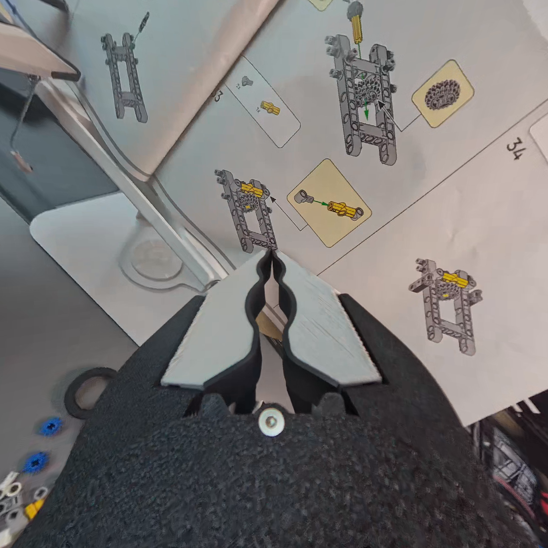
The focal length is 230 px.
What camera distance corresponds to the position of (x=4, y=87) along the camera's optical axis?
286 mm

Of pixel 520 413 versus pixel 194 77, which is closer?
pixel 194 77

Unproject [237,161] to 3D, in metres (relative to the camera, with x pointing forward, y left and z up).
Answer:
(0.140, 0.023, 0.069)

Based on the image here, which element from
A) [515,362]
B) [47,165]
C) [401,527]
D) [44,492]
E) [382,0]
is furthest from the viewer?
[47,165]

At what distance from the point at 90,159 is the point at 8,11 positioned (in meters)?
0.21

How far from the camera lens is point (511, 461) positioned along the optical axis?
20.7 cm

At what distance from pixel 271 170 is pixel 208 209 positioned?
4.8 centimetres

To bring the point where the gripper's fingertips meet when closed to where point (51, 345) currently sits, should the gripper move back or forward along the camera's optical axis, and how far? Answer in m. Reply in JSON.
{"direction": "forward", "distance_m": 0.066}

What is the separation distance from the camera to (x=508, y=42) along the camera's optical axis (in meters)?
0.10

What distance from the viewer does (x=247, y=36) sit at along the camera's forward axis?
0.12 metres

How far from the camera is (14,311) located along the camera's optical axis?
0.22m

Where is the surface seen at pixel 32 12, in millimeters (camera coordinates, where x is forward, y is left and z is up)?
(141, 148, 160)

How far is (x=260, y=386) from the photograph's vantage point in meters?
0.32

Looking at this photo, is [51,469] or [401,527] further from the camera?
[51,469]

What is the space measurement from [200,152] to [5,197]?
0.27 m

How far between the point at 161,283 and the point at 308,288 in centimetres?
25.3

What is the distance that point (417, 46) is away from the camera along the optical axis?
0.365 ft

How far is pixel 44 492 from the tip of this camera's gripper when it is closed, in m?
0.25

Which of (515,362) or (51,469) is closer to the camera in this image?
(515,362)

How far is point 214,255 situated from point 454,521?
0.15 meters

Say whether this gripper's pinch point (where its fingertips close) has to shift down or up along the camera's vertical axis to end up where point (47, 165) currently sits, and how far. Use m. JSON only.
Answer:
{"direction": "up", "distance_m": 0.124}

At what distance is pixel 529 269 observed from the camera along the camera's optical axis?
0.408 feet

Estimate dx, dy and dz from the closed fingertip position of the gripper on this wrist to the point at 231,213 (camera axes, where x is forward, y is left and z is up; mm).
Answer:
(-4, 28, 25)

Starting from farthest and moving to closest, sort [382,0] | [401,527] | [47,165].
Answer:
[47,165], [382,0], [401,527]

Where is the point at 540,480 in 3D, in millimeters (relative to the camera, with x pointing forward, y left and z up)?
(199, -231, -179)

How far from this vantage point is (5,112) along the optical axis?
295mm

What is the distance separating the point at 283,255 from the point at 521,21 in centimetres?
15.0
